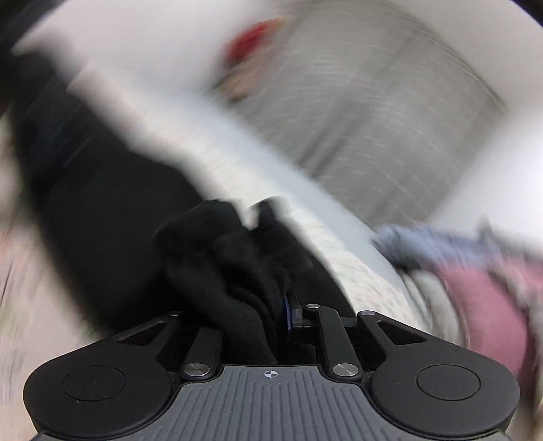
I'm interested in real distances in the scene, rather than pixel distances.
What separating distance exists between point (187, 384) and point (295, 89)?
2.489 m

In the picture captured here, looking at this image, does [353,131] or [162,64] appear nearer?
[162,64]

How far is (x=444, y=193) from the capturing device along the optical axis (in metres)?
2.068

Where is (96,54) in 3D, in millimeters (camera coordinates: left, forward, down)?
(1008, 896, -1032)

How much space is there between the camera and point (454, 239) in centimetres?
109.8

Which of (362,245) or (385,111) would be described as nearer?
(362,245)

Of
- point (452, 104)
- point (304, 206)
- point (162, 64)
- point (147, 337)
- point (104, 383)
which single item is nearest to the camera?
point (104, 383)

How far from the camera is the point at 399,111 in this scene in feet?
6.403

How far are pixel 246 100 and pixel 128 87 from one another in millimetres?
1888

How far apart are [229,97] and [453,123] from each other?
2233 millimetres

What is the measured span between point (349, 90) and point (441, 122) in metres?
0.968

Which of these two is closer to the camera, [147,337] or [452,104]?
[147,337]

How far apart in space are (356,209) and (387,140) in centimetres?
73.0

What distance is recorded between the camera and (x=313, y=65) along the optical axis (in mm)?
1989

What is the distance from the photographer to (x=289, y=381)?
54mm

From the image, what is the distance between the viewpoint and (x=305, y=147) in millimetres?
2231

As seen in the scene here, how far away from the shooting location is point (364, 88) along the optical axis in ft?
6.375

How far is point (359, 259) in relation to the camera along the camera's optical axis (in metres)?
0.668

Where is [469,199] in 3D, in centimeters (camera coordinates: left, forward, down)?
(-175.9, 177.0, -32.0)

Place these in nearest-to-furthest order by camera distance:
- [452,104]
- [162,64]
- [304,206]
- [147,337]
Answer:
[147,337] → [304,206] → [162,64] → [452,104]

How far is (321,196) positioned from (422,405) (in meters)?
1.035

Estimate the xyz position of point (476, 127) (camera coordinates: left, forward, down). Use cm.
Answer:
(-205.8, 178.7, -110.2)

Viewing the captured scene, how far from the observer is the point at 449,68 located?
1.673 meters
